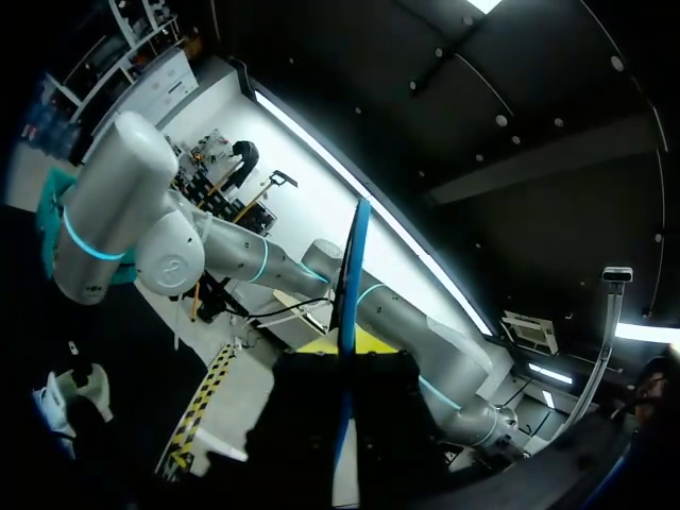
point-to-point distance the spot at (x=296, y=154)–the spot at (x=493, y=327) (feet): 15.7
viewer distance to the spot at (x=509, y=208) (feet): 7.3
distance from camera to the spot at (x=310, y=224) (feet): 10.1
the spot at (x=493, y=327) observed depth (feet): 11.8
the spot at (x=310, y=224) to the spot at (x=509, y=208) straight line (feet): 8.8
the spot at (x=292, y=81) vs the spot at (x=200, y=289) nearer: spot at (x=200, y=289)
